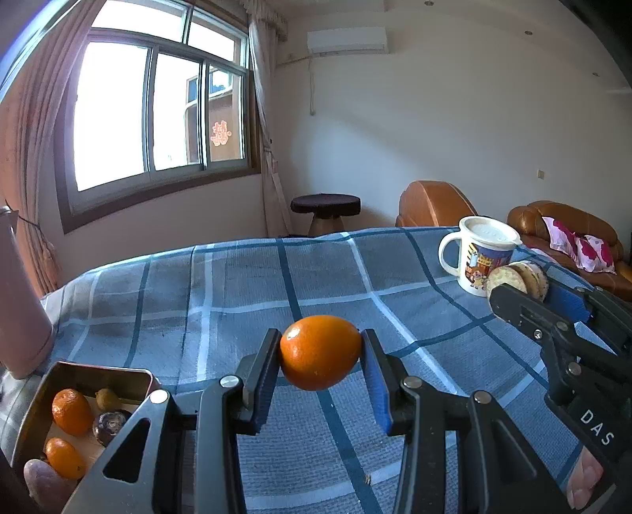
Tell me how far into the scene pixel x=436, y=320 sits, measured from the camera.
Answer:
10.4 in
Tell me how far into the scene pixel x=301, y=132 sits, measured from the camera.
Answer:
87.6 in
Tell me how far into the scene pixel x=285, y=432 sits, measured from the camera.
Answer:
5.9 in
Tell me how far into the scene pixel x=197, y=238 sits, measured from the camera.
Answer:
59.3 in
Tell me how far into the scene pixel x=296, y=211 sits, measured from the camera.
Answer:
80.0 in
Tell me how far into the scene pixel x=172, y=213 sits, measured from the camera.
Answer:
49.0 in
